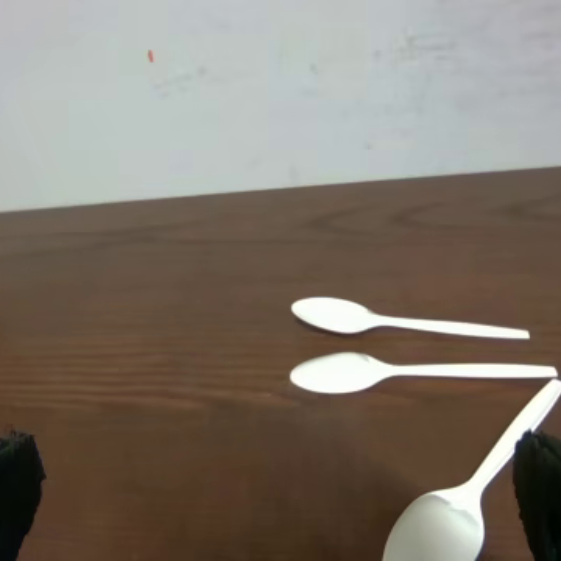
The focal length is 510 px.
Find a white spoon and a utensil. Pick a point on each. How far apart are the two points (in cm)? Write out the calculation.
White spoon: at (342, 373), depth ≈ 34.2 cm
Utensil: at (440, 532), depth ≈ 24.1 cm
Difference across the image ≈ 6.7 cm
Depth difference = 34.2 - 24.1 = 10.1 cm
Total distance = √(difference across the image² + depth difference²) = √(6.7² + 10.1²) = 12.1 cm
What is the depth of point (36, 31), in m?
0.529
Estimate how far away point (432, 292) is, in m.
0.406
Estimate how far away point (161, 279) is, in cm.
47.4
